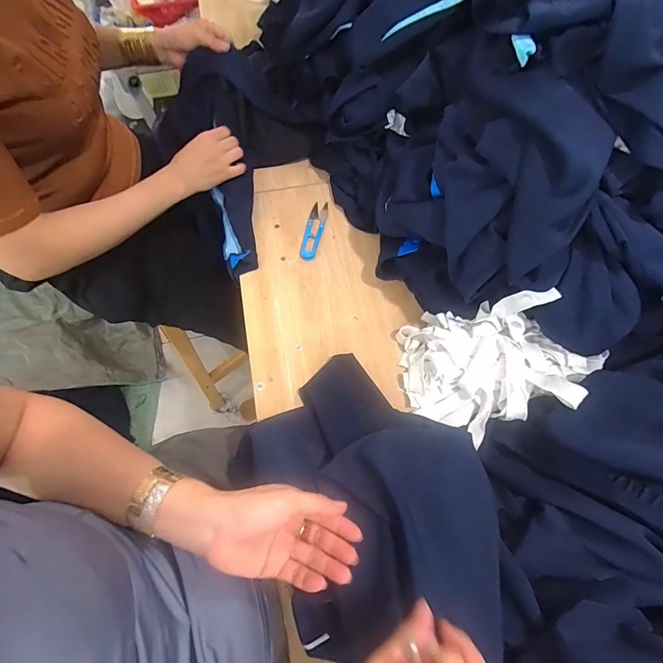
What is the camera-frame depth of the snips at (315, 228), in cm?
60.1
